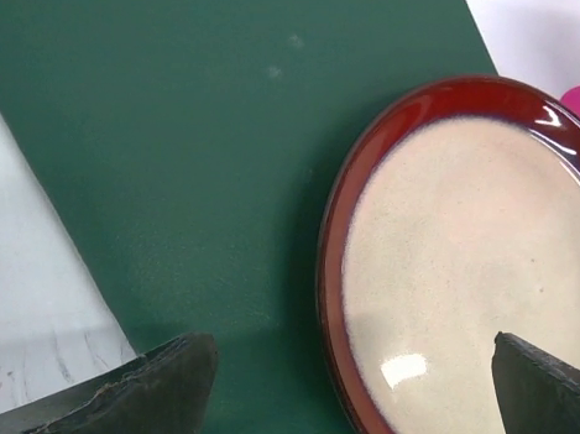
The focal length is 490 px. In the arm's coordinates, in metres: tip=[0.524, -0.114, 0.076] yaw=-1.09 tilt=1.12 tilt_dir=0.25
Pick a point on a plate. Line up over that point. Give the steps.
Plate: pixel (456, 240)
Where the gripper would land: (317, 348)
Gap right in the image ≈ 0.070 m
Gap up in the image ≈ 0.052 m
Image right, in the arm's axes = (cos(yaw), sin(yaw)) = (cos(-1.09), sin(-1.09)) = (0.462, -0.887)
Image up, in the arm's axes = (-sin(yaw), cos(yaw)) = (0.887, 0.462)
Move = gap right × image right + gap up × image up = 0.070 × (0.462, -0.887) + 0.052 × (0.887, 0.462) = (0.078, -0.038) m
Goal = tip + move = (0.524, -0.114) + (0.078, -0.038) = (0.602, -0.152) m
Length of the move = √(0.078² + (-0.038)²) = 0.087 m
Lined up before moving (within 0.02 m)? 0.087 ≥ 0.02, so no
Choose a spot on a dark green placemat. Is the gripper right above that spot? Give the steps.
Dark green placemat: pixel (184, 119)
Where the gripper would land: (317, 348)
Gap right in the image ≈ -0.050 m
Gap up in the image ≈ 0.084 m
Image right, in the arm's axes = (cos(yaw), sin(yaw)) = (cos(-1.09), sin(-1.09)) = (0.462, -0.887)
Image up, in the arm's axes = (-sin(yaw), cos(yaw)) = (0.887, 0.462)
Move = gap right × image right + gap up × image up = -0.050 × (0.462, -0.887) + 0.084 × (0.887, 0.462) = (0.051, 0.083) m
Goal = tip + move = (0.524, -0.114) + (0.051, 0.083) = (0.575, -0.031) m
Length of the move = √(0.051² + 0.083²) = 0.097 m
Lined up (within 0.02 m)? 0.097 ≥ 0.02, so no
